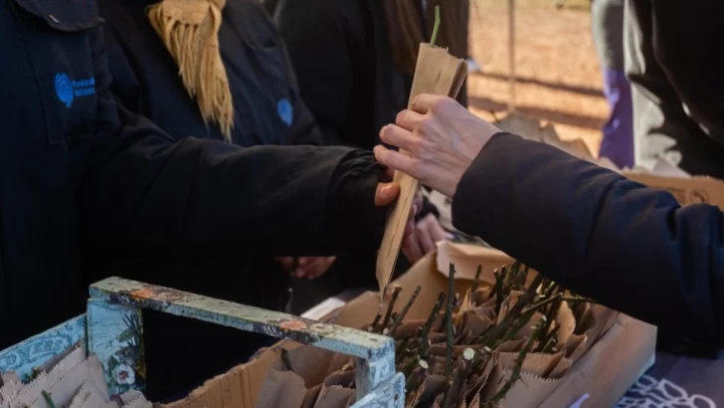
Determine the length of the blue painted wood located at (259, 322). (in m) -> ~0.350 meters
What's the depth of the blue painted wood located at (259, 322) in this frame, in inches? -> ~56.0 inches
